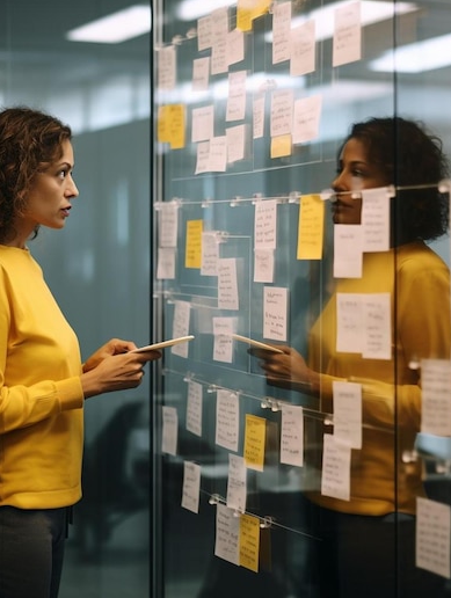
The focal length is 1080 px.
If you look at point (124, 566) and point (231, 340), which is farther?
point (124, 566)

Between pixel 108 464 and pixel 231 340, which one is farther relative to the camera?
pixel 108 464

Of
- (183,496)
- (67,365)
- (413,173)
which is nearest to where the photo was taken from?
(413,173)

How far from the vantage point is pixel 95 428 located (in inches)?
140

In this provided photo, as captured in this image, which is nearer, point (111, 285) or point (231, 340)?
point (231, 340)

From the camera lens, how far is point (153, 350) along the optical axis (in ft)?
8.91

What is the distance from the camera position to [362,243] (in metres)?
2.26

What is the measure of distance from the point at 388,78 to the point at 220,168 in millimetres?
781

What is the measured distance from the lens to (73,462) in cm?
257

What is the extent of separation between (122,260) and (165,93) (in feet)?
2.13

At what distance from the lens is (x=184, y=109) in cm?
307

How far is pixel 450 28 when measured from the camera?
201 centimetres

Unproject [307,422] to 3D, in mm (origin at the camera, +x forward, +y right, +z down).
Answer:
(2487, 189, 284)

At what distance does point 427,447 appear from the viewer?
210 centimetres

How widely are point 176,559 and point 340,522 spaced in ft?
2.92

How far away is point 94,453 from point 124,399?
20 cm

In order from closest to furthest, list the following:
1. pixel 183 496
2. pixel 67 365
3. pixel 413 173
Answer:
pixel 413 173 < pixel 67 365 < pixel 183 496

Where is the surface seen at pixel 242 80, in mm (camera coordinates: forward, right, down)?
(2763, 45, -562)

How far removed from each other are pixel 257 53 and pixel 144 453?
148cm

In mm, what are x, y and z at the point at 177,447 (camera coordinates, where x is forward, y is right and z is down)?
(3118, -137, 430)

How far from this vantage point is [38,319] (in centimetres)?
250

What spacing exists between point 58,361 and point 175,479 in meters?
0.77

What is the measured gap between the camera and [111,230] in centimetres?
355
